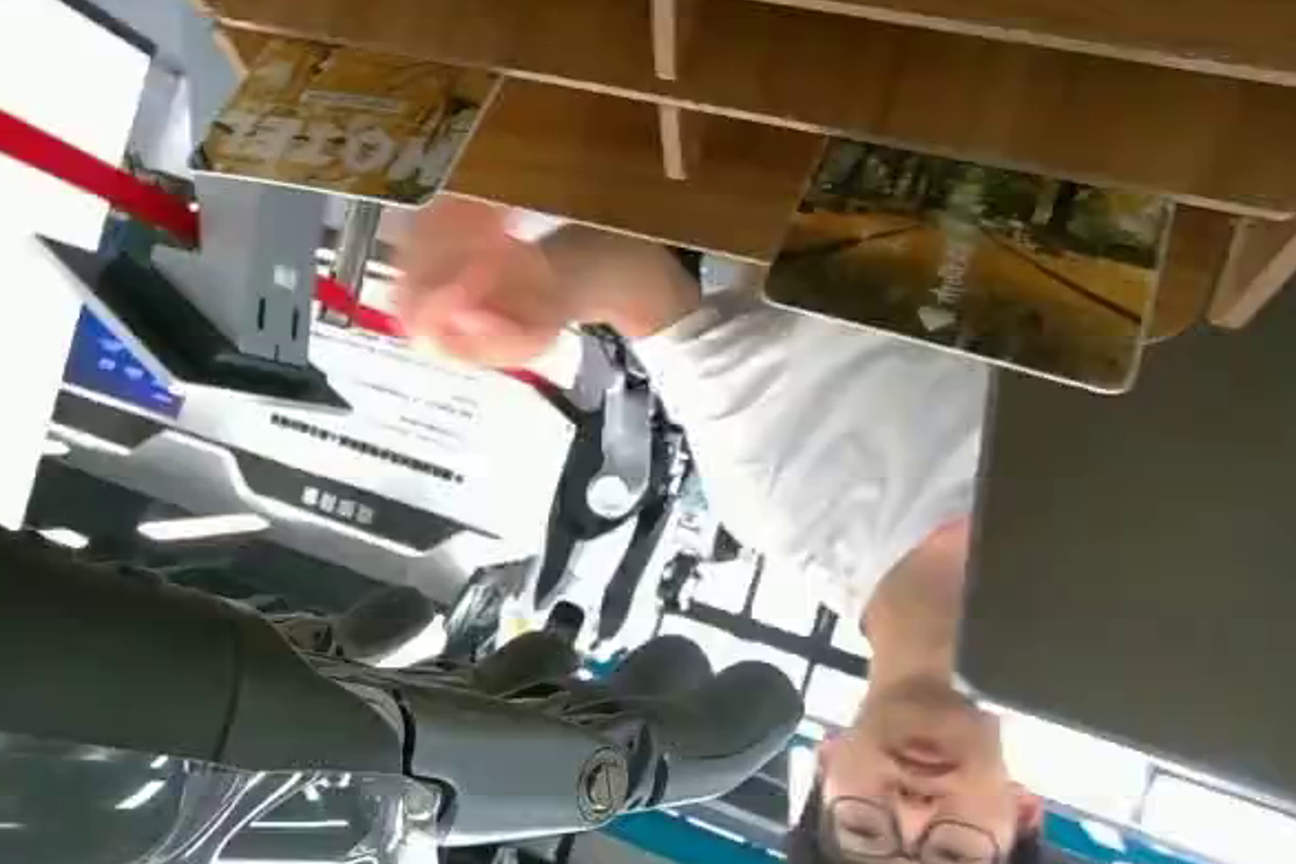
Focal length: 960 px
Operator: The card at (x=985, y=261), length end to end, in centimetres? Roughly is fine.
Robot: 5 centimetres
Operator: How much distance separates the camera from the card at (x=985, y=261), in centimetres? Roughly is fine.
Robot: 15 centimetres
